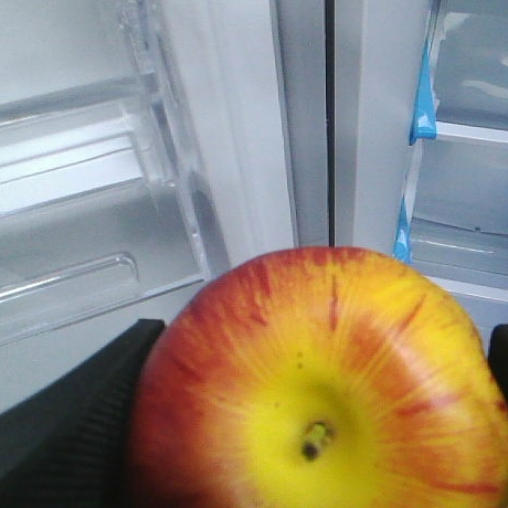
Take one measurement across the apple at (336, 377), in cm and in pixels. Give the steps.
Actual span ≈ 6.1 cm
Edge pixels: (140, 377), (493, 377)
Apparent span = 493 - 140 = 353 px
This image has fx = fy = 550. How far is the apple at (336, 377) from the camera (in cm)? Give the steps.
Depth = focal length · actual span / apparent span = 550 · 6.1 / 353 = 9.5 cm
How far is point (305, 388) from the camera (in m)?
0.09
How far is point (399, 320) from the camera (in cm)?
9.2
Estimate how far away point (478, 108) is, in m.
0.88
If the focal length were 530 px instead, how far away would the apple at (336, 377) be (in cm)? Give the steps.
Depth = focal length · actual span / apparent span = 530 · 6.1 / 353 = 9.2 cm
